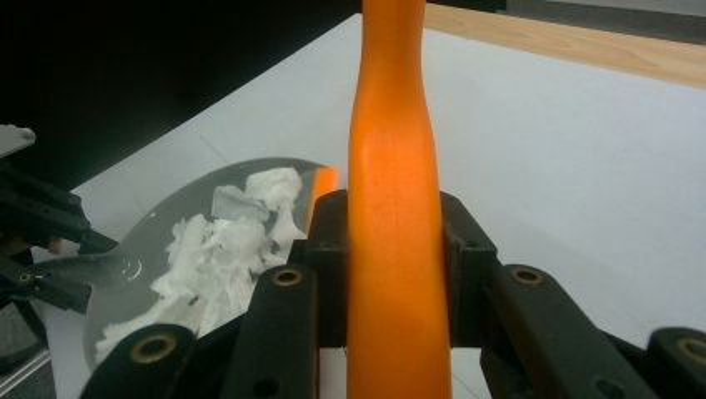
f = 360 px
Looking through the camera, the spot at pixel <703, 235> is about 21.3 centimetres away.
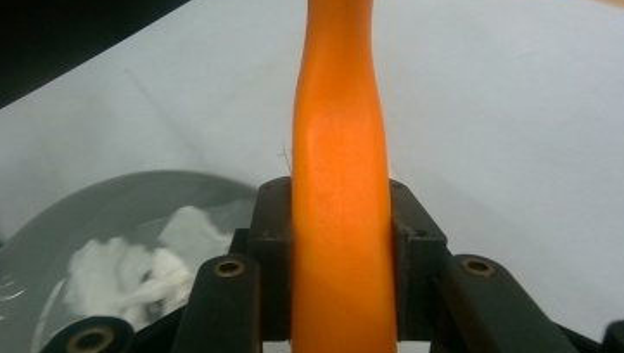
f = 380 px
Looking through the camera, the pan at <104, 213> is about 24.8 centimetres away.
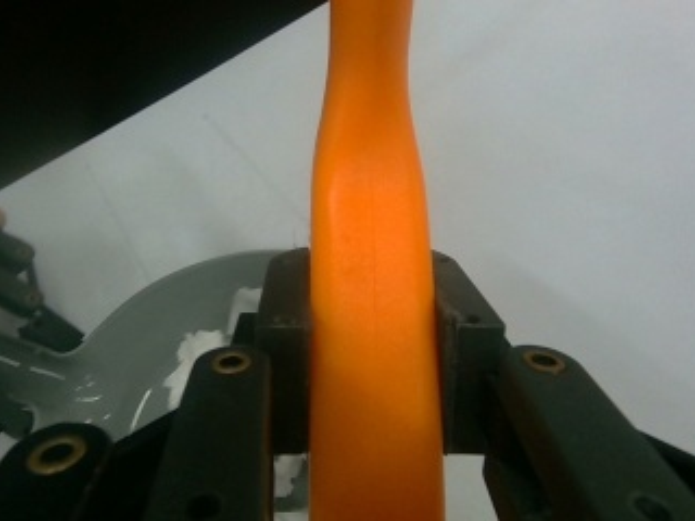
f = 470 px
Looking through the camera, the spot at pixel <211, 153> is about 31.7 centimetres away.
